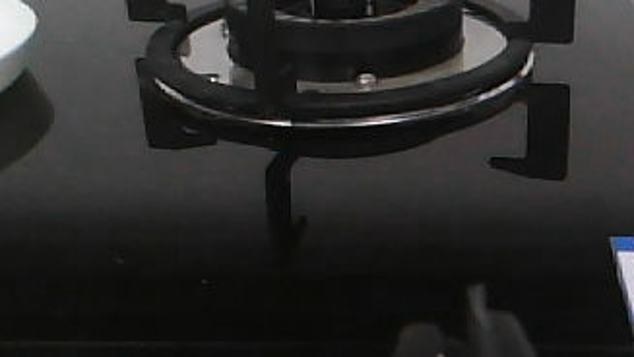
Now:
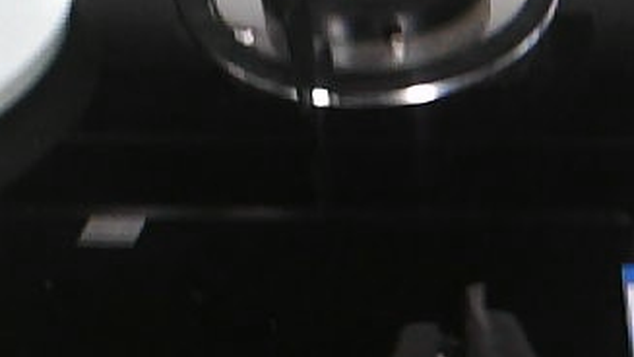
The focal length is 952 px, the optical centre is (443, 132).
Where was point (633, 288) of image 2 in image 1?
[623, 253]
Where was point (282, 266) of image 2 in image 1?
[221, 240]
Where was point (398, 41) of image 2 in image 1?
[367, 80]
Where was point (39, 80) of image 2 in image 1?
out of view
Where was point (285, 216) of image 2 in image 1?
[231, 203]
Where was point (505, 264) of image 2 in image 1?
[476, 238]
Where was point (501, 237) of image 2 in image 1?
[472, 218]
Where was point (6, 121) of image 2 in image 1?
out of view
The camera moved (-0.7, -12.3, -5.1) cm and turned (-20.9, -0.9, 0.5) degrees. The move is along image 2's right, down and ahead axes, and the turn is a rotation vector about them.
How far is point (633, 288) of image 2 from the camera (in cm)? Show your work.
Match in image 1: (623, 253)
Lens distortion: small
Without the rotation = (623, 253) rotated by (20.9, 0.9, -0.5) degrees = (642, -101)
Shift in y = -101 − 288 = -389 px
Pixels from centre = -101 − 132 = -233 px
Depth = (focal length × move down − pixels from centre × move ahead) ÷ shift = (952 × (-12.3) − (-233) × (-5.1)) ÷ (-389) = (-11709.6 − 1188.3) ÷ (-389) = -12897.9 ÷ (-389) = 33.2 cm
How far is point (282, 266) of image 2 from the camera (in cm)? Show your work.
Match in image 1: (221, 240)
Lens distortion: small
Without the rotation = (221, 240) rotated by (20.9, 0.9, -0.5) degrees = (231, -111)
Shift in y = -111 − 266 = -377 px
Pixels from centre = -111 − 132 = -243 px
Depth = (focal length × move down − pixels from centre × move ahead) ÷ shift = (952 × (-12.3) − (-243) × (-5.1)) ÷ (-377) = (-11709.6 − 1239.3) ÷ (-377) = -12948.9 ÷ (-377) = 34.3 cm
